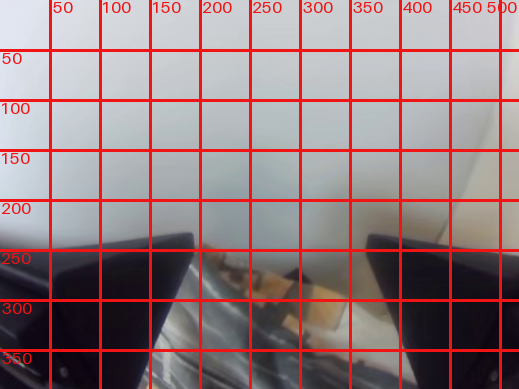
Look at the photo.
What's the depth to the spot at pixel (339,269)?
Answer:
approximately 591 mm
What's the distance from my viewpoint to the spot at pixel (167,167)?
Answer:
approximately 420 mm
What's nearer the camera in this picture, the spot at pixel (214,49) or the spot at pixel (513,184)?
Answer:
the spot at pixel (214,49)
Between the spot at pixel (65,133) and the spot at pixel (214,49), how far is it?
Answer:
approximately 278 mm
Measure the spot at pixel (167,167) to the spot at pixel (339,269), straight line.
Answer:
approximately 418 mm
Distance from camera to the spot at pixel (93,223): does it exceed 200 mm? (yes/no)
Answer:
yes
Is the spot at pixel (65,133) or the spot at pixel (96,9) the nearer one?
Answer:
the spot at pixel (96,9)
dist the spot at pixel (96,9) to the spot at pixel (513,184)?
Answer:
approximately 808 mm
